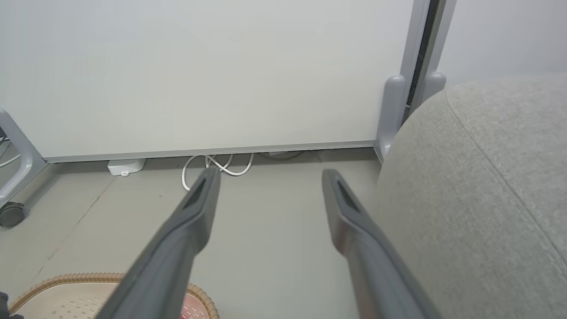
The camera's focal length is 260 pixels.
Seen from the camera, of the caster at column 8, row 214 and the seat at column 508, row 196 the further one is the caster.
